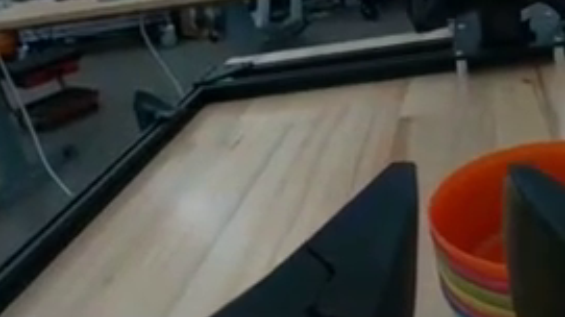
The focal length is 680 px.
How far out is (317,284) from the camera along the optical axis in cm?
6.9

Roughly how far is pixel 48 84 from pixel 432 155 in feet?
12.39

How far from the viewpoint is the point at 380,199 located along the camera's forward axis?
0.297ft

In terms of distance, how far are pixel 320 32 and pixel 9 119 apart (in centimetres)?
148.8

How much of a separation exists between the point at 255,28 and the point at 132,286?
103.87 inches

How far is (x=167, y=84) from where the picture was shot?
12.810 ft

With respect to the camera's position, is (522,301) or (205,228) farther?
(205,228)

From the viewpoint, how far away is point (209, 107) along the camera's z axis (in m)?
0.82

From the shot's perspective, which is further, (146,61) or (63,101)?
(146,61)

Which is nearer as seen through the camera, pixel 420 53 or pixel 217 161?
pixel 217 161

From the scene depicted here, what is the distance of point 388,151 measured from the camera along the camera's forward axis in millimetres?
593

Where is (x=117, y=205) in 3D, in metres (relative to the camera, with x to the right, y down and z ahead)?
(-0.139, 0.039, 0.632)

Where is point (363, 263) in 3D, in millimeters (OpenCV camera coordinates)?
(9, 11, 72)

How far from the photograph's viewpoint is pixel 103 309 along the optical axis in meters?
0.49

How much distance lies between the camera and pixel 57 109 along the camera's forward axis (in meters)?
3.77

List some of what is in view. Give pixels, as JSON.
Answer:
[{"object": "little open", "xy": [463, 234]}]

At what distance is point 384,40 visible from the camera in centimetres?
85.3

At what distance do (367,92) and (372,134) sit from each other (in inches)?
4.58
